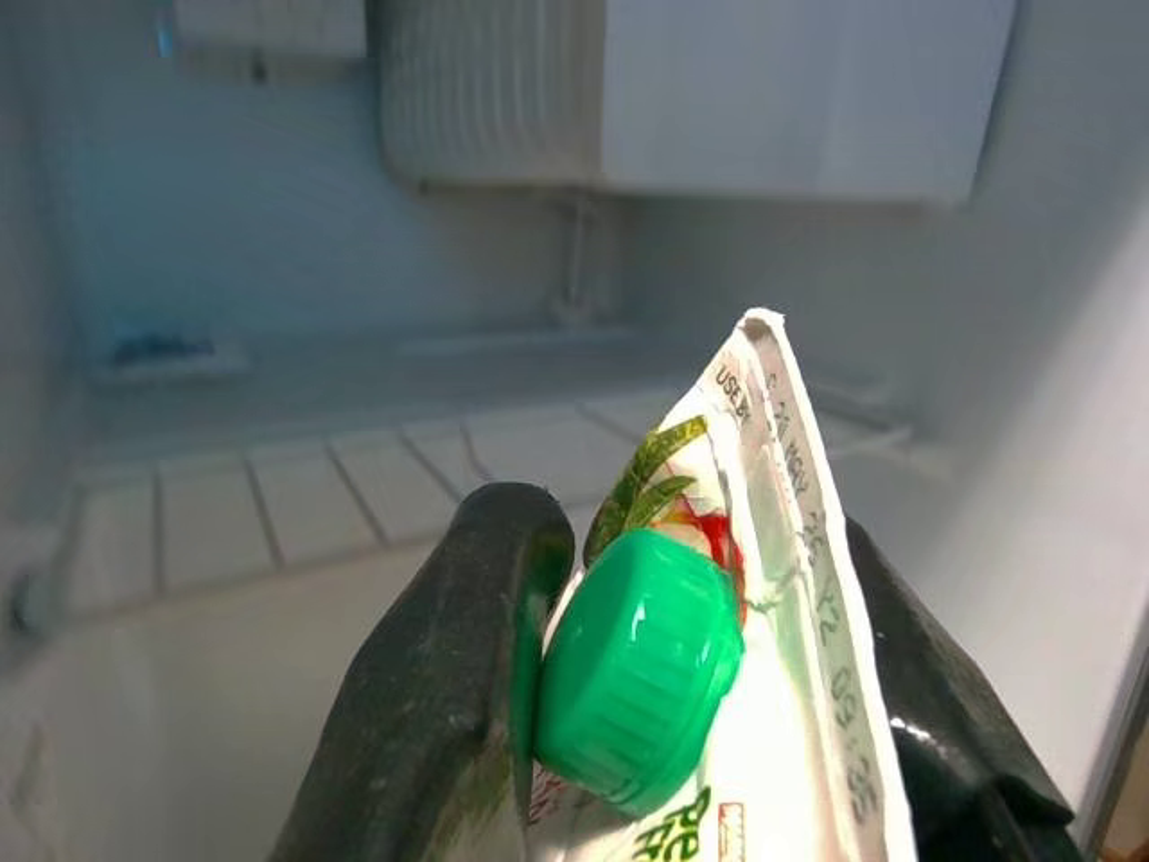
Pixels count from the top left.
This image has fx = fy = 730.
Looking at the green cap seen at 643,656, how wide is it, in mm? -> About 18 millimetres
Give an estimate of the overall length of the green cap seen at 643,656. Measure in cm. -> About 2.6 centimetres
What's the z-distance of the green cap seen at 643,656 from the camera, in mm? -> About 69 millimetres
